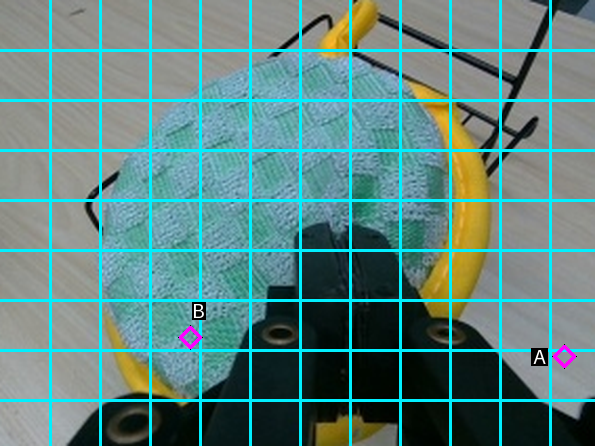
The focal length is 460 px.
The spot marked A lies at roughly 0.222 m from the camera.
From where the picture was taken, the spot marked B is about 0.114 m away.
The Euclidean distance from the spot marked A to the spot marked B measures 0.194 m.
